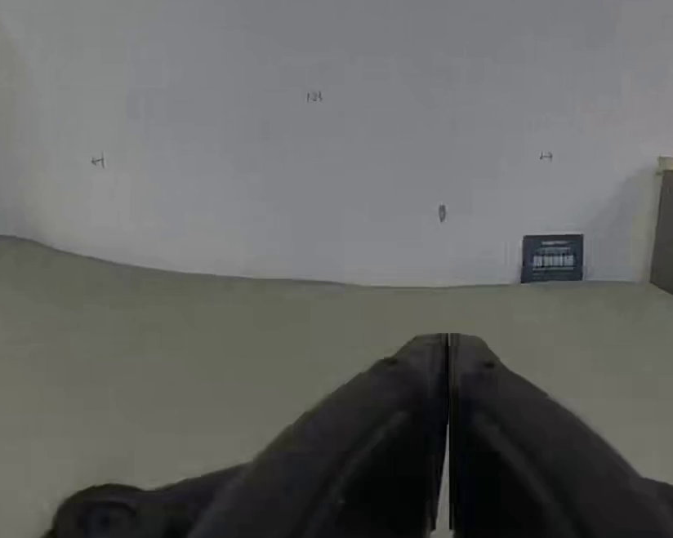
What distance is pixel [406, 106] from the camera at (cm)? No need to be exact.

108 centimeters.

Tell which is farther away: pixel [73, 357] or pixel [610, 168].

Pixel [610, 168].

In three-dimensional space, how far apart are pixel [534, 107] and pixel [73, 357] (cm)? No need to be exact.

117 centimeters.

